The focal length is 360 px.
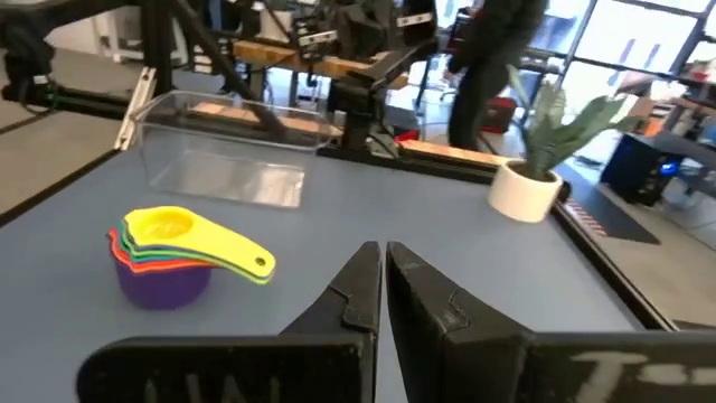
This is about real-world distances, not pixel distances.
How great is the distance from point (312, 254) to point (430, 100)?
3831 millimetres

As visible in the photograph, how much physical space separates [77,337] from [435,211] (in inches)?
18.18

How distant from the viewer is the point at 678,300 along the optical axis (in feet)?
6.565

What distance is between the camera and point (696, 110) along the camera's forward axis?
133.67 inches

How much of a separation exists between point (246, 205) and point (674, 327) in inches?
20.96

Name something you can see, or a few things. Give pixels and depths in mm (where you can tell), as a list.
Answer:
- person [491, 56]
- basket [224, 151]: 618 mm

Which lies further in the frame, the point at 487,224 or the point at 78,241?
the point at 487,224

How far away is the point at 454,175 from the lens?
27.57 inches

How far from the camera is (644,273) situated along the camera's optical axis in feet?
7.155

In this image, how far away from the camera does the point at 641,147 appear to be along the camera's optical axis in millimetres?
3215

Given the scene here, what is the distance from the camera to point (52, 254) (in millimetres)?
355

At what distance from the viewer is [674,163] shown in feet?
10.097

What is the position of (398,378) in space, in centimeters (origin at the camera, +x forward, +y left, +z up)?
(30.7, -3.8, -14.9)

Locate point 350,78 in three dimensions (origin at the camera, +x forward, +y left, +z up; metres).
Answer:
(0.637, 0.006, 0.216)

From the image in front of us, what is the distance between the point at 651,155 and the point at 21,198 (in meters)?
4.022

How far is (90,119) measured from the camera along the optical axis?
0.641 m

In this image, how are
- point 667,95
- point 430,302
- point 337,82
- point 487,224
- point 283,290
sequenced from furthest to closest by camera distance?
point 667,95, point 337,82, point 487,224, point 283,290, point 430,302

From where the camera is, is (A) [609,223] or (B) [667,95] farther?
(B) [667,95]
